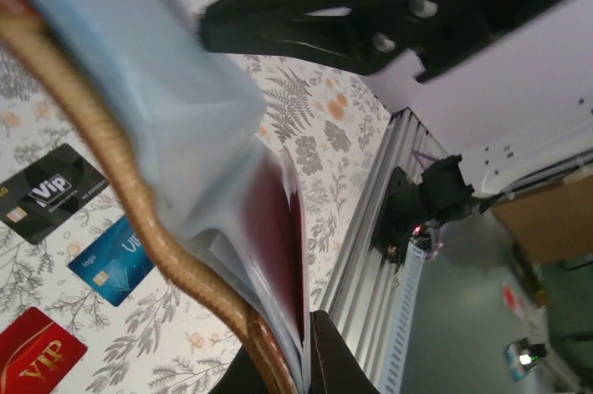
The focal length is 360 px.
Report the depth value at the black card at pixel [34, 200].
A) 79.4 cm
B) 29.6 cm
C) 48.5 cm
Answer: B) 29.6 cm
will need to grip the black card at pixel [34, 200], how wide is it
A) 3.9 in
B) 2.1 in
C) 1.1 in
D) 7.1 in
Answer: B) 2.1 in
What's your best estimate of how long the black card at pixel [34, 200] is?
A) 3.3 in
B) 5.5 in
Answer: A) 3.3 in
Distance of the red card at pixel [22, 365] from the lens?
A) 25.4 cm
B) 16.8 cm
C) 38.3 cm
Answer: A) 25.4 cm
